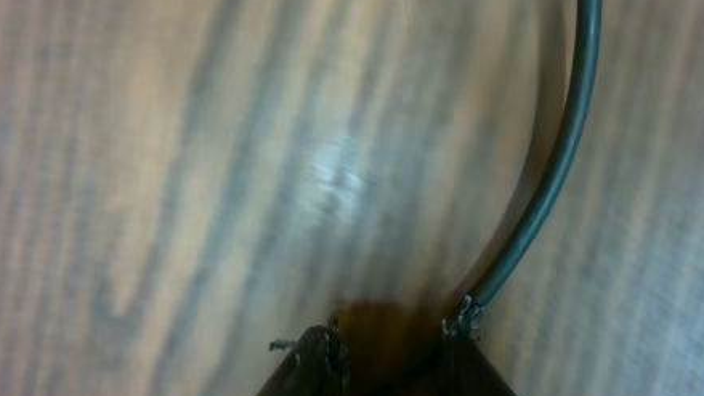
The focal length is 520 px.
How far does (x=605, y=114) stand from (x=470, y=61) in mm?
26

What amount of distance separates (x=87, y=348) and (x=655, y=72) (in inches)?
4.90

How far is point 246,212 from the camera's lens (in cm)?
10.5

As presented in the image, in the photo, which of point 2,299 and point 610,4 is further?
point 2,299

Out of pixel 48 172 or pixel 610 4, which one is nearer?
pixel 610 4

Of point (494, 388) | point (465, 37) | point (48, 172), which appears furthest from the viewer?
point (48, 172)

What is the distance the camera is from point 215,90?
105 millimetres

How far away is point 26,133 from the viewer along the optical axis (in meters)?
0.12

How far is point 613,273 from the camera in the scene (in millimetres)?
90

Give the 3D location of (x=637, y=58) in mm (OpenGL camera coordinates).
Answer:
(50, 24, -86)

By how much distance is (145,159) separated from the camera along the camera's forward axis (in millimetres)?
109

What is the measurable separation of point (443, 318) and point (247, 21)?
6.8 centimetres

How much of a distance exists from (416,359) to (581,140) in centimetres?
5.1

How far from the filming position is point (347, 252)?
101 millimetres

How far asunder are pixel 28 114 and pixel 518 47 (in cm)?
10.2

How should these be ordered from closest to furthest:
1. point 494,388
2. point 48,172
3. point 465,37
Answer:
1. point 494,388
2. point 465,37
3. point 48,172

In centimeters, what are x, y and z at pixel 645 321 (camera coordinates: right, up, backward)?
(5.2, -2.2, -8.9)

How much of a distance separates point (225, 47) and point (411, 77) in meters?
0.04

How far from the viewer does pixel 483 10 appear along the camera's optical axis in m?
0.09

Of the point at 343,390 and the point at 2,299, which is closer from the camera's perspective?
the point at 343,390

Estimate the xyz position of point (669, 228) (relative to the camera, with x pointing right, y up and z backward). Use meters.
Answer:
(0.056, -0.005, -0.087)

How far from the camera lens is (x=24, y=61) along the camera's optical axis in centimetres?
11.4

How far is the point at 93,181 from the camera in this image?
0.11 meters
